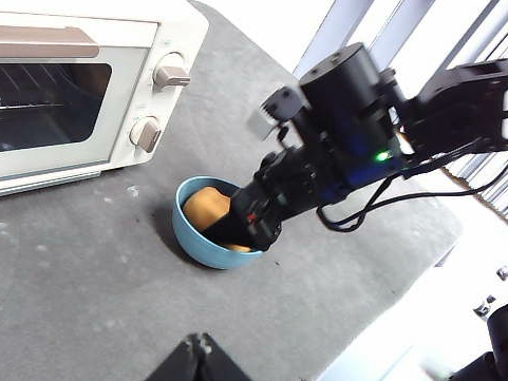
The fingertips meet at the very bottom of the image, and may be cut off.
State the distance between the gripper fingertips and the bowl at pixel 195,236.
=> The fingertips are 37.3 cm from the bowl at pixel 195,236.
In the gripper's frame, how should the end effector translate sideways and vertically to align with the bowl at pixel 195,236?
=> The sideways and vertical offset from the gripper's axis to the bowl at pixel 195,236 is 0.3 cm left and 8.6 cm down.
